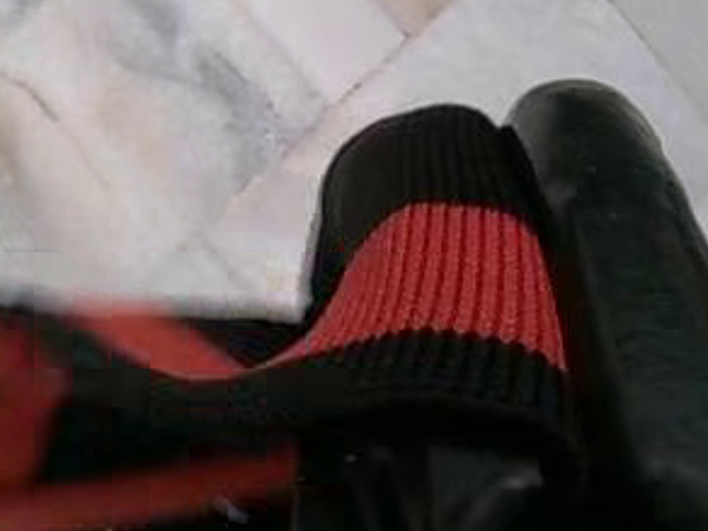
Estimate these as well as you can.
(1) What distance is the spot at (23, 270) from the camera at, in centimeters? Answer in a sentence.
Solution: From where the picture was taken, the spot at (23, 270) is about 83.8 cm away.
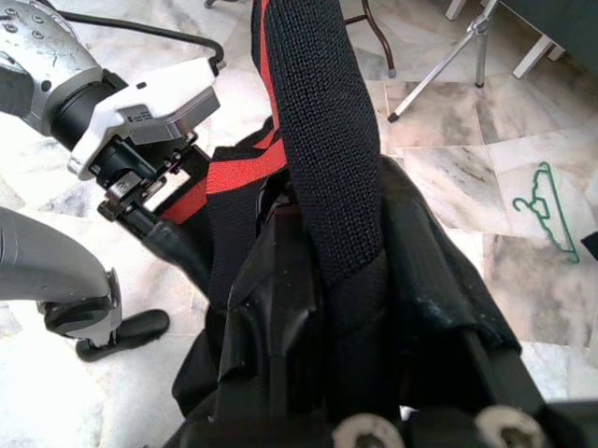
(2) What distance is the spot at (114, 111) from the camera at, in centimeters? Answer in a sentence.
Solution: From where the picture was taken, the spot at (114, 111) is about 19.2 cm away.
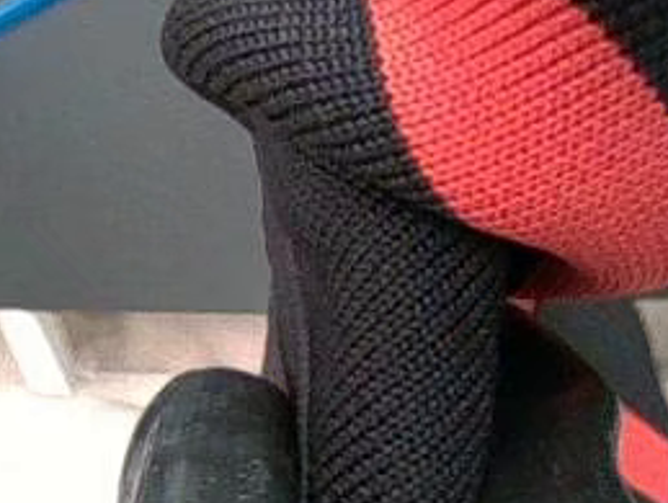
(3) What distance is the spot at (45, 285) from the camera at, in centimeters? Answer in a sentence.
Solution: From where the picture was taken, the spot at (45, 285) is about 84.6 cm away.
